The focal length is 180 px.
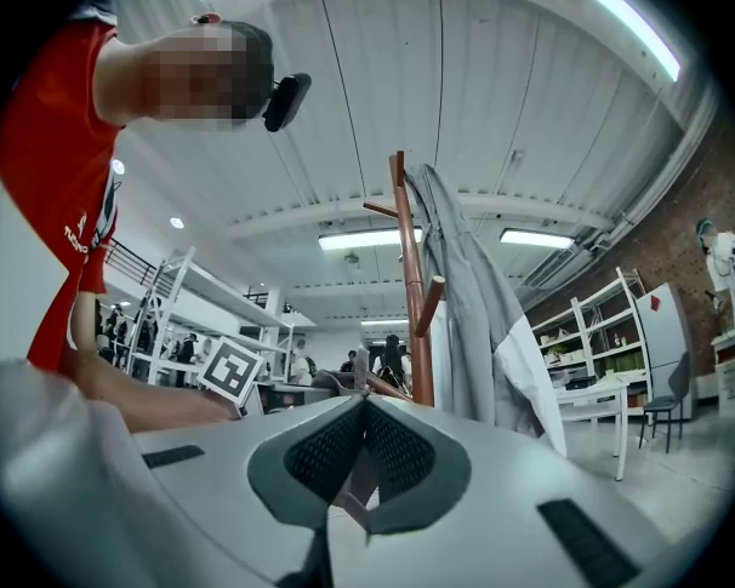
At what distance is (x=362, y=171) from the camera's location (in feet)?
5.233

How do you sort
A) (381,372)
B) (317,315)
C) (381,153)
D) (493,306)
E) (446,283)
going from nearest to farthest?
(493,306), (446,283), (381,153), (381,372), (317,315)

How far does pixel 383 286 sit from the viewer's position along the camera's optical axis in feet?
11.430

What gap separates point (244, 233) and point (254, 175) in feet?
2.566

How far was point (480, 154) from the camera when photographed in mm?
1317

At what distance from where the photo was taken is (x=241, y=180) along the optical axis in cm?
155.5

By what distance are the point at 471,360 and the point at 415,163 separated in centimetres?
186.9

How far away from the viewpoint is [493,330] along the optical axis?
0.225 metres

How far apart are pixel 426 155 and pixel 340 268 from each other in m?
2.116

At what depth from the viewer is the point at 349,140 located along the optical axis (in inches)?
51.64

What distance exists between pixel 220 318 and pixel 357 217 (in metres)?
3.916

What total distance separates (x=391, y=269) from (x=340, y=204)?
5.032 feet

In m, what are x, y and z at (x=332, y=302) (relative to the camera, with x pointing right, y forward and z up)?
(-0.780, 4.081, -0.191)

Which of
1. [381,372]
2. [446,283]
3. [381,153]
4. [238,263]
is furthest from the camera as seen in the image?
[238,263]

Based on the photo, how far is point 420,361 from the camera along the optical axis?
9.76 inches

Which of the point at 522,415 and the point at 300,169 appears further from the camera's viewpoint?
the point at 300,169

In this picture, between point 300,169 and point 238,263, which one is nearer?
point 300,169

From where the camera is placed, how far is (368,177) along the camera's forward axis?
5.430 ft

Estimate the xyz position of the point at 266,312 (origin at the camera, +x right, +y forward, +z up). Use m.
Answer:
(-1.334, 2.228, -0.235)

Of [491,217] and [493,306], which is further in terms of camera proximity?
[491,217]

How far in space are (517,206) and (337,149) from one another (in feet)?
6.544

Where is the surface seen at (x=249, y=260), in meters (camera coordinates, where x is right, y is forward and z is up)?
(-1.906, 2.642, 0.557)

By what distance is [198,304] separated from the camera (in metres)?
3.097
